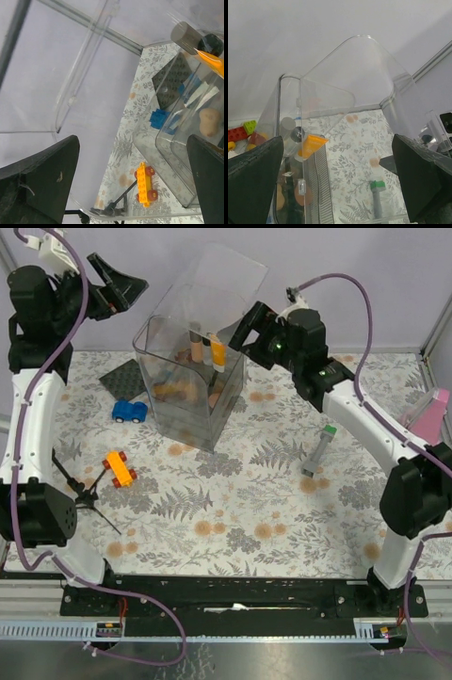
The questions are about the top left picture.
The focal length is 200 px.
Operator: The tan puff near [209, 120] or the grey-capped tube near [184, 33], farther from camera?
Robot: The tan puff.
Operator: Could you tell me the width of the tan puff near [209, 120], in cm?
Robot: 3 cm.
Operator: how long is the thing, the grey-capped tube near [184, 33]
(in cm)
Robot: 4 cm.
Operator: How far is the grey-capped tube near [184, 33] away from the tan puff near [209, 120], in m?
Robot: 0.17 m.
